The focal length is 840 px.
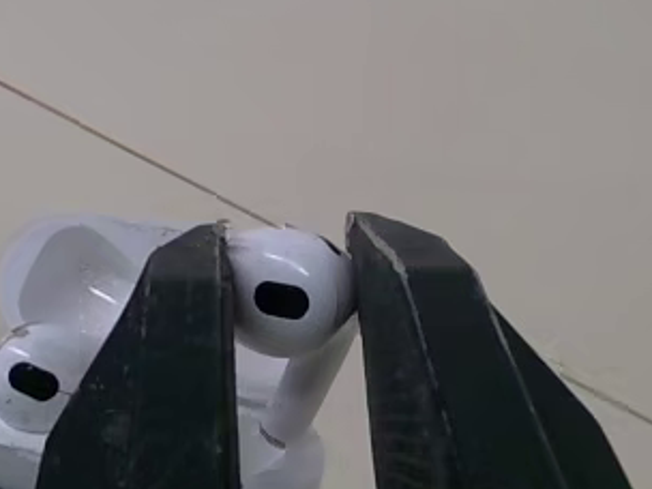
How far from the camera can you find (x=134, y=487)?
0.060 m

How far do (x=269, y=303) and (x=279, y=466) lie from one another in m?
0.030

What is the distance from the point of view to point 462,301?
0.254 ft

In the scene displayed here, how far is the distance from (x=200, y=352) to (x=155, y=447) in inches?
0.39

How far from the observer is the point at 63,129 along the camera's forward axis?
0.430 m

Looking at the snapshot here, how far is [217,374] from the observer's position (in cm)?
6.8

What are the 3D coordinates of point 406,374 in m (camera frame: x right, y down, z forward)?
(0.007, 0.011, 0.075)

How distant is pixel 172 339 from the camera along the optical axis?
0.071m

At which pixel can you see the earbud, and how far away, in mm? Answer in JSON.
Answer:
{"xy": [286, 292], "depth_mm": 94}

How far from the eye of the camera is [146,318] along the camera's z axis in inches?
2.90

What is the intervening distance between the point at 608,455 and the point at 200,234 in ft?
0.150

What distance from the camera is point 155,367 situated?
0.225 ft

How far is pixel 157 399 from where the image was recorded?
66mm

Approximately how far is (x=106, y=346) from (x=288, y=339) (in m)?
0.027

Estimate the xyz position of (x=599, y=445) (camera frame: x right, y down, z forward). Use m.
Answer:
(0.021, 0.015, 0.069)
